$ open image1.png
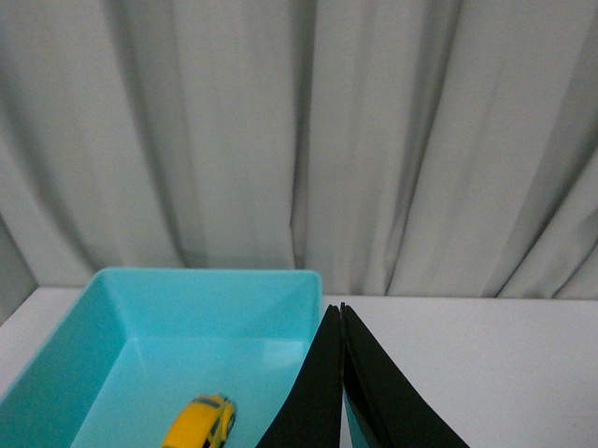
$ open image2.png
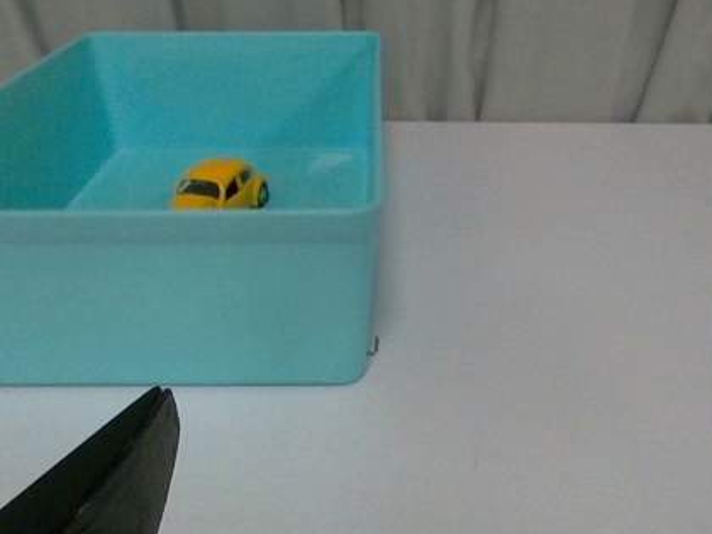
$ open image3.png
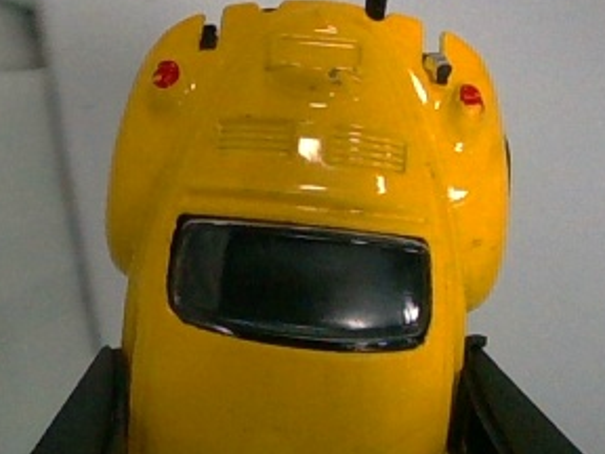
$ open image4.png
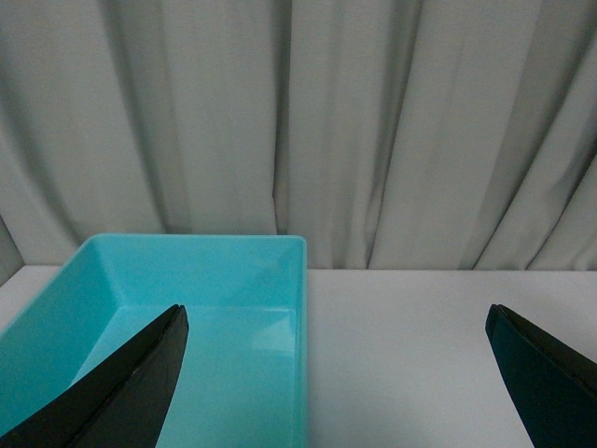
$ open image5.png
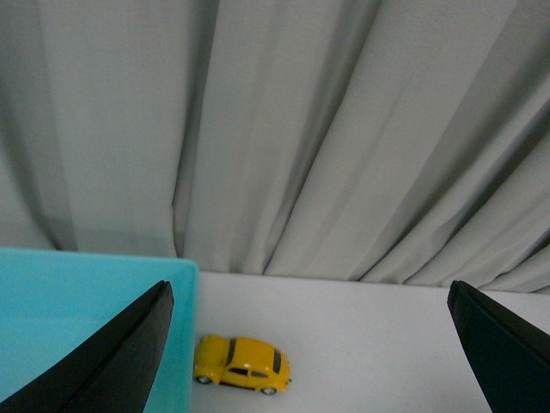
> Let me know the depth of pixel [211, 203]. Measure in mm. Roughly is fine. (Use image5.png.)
380 mm
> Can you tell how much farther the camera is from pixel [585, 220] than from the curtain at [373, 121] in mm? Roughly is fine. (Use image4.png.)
65 mm
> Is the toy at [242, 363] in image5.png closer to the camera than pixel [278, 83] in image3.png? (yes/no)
no
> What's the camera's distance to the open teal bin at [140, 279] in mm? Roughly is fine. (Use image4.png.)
441 mm
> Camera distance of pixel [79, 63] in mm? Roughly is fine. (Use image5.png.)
262 mm
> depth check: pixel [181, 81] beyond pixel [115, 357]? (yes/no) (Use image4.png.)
yes
